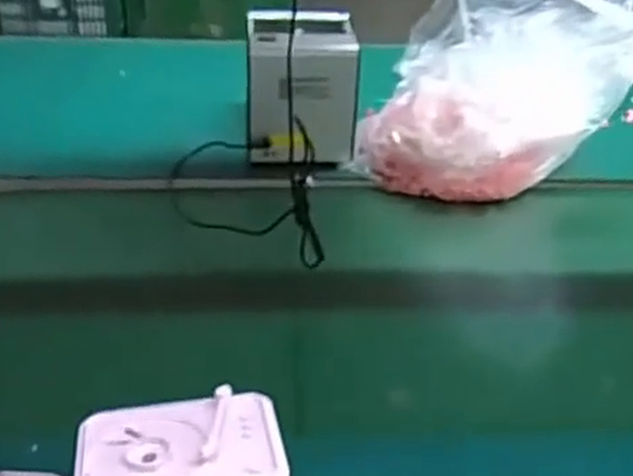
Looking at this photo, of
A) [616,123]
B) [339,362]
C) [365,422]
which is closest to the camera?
[365,422]

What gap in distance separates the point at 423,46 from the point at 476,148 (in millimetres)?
193

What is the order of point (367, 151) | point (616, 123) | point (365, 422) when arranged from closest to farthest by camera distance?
point (365, 422)
point (367, 151)
point (616, 123)

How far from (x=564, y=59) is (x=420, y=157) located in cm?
18.9

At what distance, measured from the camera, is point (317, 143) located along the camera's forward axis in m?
0.969

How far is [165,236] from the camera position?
95.0 cm

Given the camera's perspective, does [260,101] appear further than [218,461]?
Yes

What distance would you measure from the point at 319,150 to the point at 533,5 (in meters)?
0.280

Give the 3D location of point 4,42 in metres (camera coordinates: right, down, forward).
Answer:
(-0.436, -0.272, 1.170)

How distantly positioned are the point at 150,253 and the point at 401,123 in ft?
1.071

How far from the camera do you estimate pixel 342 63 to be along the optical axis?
0.933 m

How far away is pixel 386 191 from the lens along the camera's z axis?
983 millimetres

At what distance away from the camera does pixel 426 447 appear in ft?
2.096

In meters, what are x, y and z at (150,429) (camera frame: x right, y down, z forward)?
(-0.104, 0.121, 0.519)

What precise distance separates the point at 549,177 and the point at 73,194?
0.548 meters

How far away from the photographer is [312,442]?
64.3 centimetres

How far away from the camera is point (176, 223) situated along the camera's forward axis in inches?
37.60

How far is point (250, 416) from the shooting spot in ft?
1.759

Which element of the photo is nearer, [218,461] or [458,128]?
[218,461]

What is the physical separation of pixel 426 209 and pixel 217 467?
1.789 feet

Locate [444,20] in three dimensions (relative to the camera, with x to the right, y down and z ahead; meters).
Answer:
(0.156, -0.264, 1.030)

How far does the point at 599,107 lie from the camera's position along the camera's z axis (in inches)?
37.00

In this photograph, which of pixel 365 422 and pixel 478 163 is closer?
pixel 365 422
